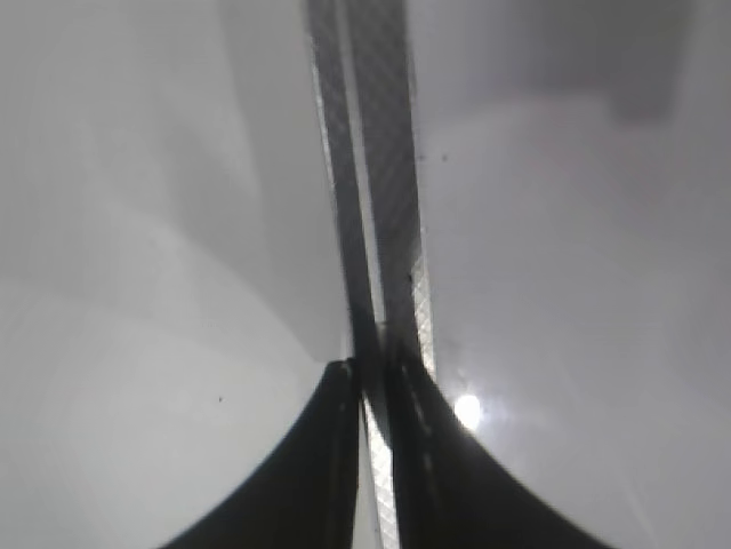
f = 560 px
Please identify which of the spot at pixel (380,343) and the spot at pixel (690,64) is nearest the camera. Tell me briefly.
The closer one is the spot at pixel (690,64).
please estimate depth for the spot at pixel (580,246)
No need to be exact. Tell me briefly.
It's roughly 5 in from the lens.
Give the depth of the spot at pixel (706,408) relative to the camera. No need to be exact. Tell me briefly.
Roughly 6 in.
